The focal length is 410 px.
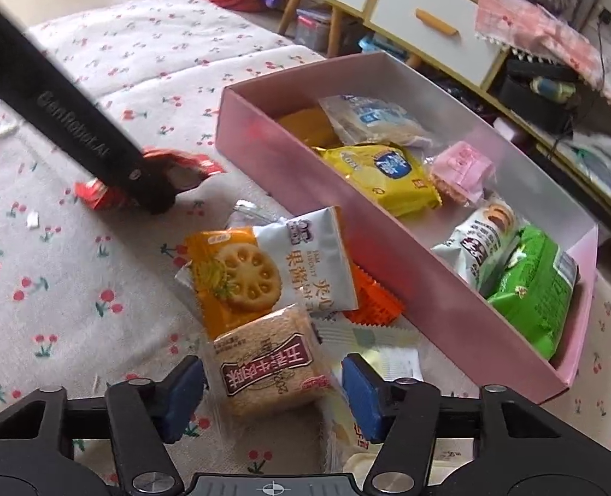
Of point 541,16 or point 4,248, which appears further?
point 541,16

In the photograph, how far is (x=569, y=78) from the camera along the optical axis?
750 millimetres

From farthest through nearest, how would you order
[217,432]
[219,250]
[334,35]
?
1. [334,35]
2. [219,250]
3. [217,432]

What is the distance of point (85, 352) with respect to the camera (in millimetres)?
147

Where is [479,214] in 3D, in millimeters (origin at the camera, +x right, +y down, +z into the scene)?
(116, -23, 254)

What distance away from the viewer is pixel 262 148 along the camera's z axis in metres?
0.22

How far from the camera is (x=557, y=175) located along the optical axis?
883mm

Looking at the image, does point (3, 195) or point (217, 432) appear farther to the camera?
point (3, 195)

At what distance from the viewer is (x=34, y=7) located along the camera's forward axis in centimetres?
111.0

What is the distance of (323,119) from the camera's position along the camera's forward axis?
0.29 meters

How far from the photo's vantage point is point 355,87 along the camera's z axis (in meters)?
0.34

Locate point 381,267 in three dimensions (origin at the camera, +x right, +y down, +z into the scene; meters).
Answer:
(0.039, 0.010, 0.209)

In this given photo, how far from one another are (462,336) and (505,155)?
7.69 inches

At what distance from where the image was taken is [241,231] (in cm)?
17.9

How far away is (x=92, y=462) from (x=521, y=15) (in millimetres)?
1095

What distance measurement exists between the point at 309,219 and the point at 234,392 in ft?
0.28

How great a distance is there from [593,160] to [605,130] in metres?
0.14
